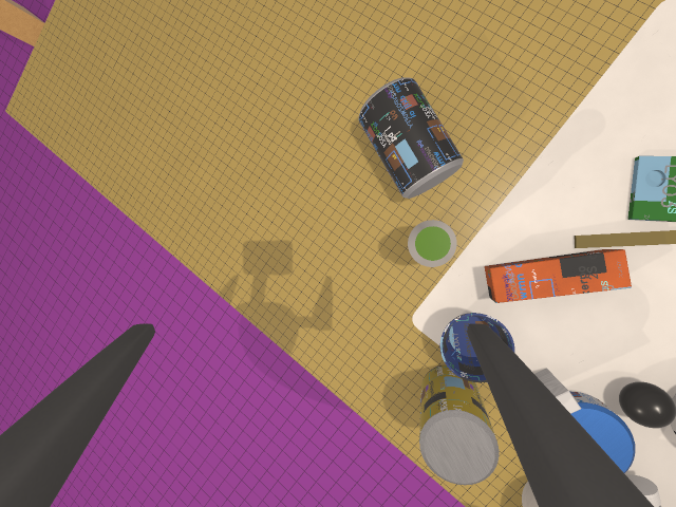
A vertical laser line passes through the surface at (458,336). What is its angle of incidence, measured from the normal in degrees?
roughly 0 deg
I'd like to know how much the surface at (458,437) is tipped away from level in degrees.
roughly 0 deg
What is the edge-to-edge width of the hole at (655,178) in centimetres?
roughly 1.7 centimeters
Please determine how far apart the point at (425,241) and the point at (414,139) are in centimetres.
roughly 11.3 centimeters
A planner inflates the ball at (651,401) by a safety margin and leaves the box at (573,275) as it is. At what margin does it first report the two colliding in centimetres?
roughly 10.0 centimeters
